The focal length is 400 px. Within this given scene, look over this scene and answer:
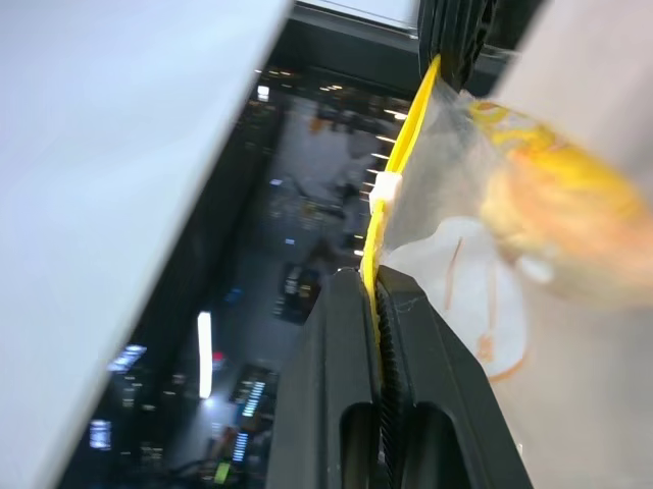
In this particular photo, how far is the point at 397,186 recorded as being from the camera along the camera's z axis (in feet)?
0.332

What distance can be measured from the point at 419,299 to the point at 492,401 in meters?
0.022

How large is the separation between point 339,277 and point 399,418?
0.029 m

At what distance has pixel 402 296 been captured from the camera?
0.077 metres

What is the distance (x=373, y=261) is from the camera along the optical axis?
0.282ft

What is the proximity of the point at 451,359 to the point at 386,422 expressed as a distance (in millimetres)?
15

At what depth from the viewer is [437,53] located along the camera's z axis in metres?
0.131

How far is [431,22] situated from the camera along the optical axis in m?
0.126

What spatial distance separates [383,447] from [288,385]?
20mm

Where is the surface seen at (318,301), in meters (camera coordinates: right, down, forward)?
(-0.001, 0.011, 0.076)

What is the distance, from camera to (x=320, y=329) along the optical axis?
0.070 metres

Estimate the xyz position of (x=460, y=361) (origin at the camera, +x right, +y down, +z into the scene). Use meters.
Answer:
(0.023, 0.019, 0.067)

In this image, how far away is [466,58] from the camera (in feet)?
0.444

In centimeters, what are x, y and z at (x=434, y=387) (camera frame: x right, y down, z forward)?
(1.7, 2.2, 6.2)

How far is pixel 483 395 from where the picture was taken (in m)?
0.063

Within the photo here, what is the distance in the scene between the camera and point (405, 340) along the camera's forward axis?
0.222 ft

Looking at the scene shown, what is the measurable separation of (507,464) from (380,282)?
38mm
